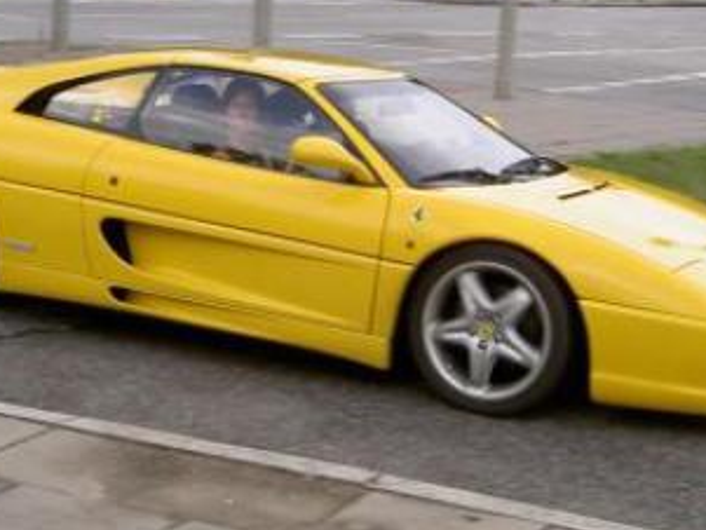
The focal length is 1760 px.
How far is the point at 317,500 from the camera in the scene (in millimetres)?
5307

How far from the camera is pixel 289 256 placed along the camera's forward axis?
6691mm

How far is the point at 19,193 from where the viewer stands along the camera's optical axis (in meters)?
7.25

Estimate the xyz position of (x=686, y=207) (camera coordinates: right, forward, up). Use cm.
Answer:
(137, 724, 24)

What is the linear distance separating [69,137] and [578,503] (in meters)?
2.85

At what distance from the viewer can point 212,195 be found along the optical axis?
6847 millimetres

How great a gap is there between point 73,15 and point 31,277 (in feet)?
76.2

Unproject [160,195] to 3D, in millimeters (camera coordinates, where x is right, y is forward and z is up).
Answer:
(-760, 6935, 274)

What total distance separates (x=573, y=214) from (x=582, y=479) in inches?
46.5

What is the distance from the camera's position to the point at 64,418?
236 inches

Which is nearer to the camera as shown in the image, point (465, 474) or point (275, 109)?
point (465, 474)

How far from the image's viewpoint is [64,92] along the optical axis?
24.3ft

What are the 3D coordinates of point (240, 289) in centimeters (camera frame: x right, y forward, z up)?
(-44, 682, -9)

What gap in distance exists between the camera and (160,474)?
548cm

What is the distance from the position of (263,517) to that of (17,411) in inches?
51.1

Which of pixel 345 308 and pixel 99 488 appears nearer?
pixel 99 488

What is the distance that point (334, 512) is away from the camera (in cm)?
520

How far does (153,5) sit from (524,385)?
29.2 meters

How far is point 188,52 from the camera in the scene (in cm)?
745

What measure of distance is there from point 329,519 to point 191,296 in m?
1.96
